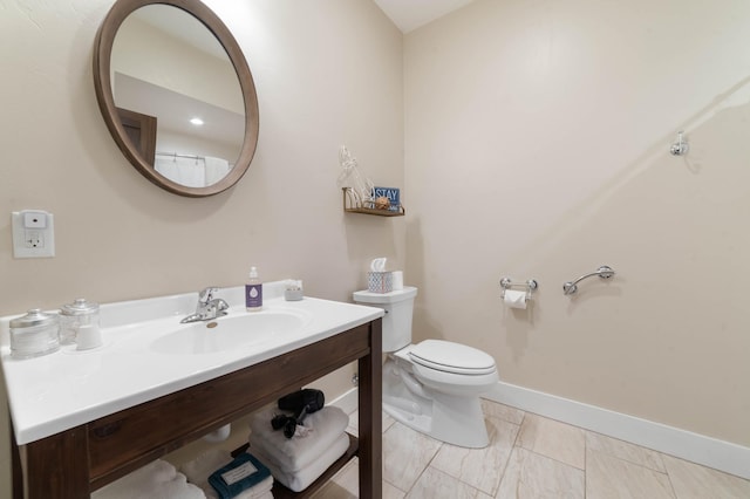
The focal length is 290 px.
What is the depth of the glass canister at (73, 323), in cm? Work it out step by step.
Edges: (74, 300), (74, 343)
Real size: about 10.8 cm
Size in pixels = 343 - 300 = 43 px
Distance from the camera = focal length * real size / size in pixels = 290 * 10.8 / 43 = 72.8 cm
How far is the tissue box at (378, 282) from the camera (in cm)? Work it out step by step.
Edges: (367, 282), (393, 282)
Real size: about 15.0 cm
Size in pixels = 393 - 367 = 26 px
Distance from the camera = focal length * real size / size in pixels = 290 * 15.0 / 26 = 167.3 cm
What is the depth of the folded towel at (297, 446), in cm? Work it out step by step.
Edges: (250, 426), (347, 426)
Real size: about 34.1 cm
Size in pixels = 347 - 250 = 97 px
Distance from the camera = focal length * real size / size in pixels = 290 * 34.1 / 97 = 101.9 cm
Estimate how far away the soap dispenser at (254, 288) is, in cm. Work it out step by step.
Edges: (253, 266), (253, 310)
Real size: about 17.2 cm
Size in pixels = 310 - 266 = 44 px
Distance from the camera = focal length * real size / size in pixels = 290 * 17.2 / 44 = 113.4 cm
